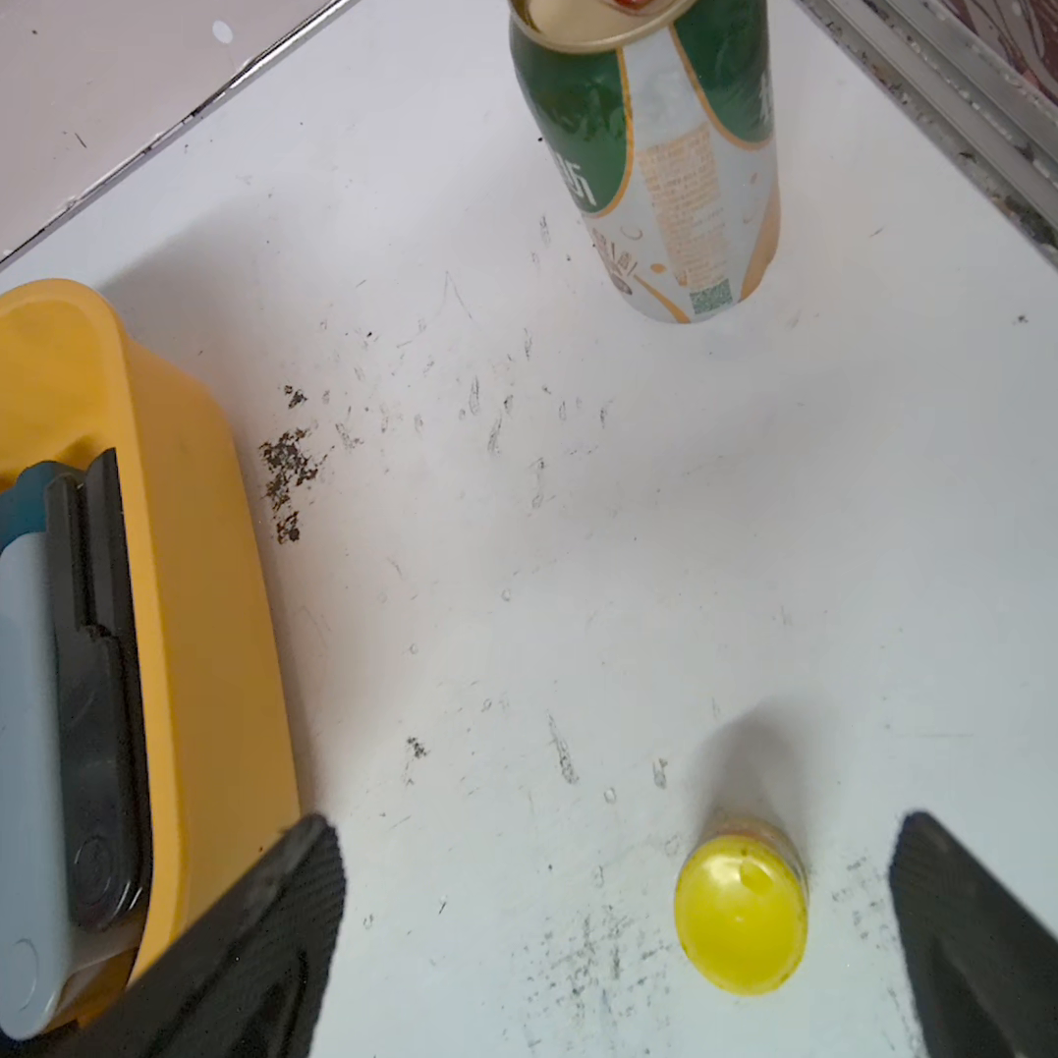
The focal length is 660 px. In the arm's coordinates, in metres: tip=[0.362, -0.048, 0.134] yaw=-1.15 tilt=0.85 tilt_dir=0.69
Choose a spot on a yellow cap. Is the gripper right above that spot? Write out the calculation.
Yellow cap: at (742, 893)
Spot straight below the gripper: (733, 784)
Offset right in the picture ≈ 0.006 m
Offset up in the picture ≈ -0.021 m
Picture right, in the arm's axes = (cos(yaw), sin(yaw)) = (cos(-1.15), sin(-1.15)) = (0.408, -0.913)
Picture up, in the arm's axes = (-sin(yaw), cos(yaw)) = (0.913, 0.408)
Move = offset right · picture right + offset up · picture up = 0.006 · (0.408, -0.913) + (-0.021) · (0.913, 0.408) = (-0.017, -0.014) m
Target = tip + move = (0.362, -0.048) + (-0.017, -0.014) = (0.345, -0.062) m
Distance to move = √((-0.017)² + (-0.014)²) = 0.022 m
Lined up (within 0.02 m)? 0.022 ≥ 0.02, so no
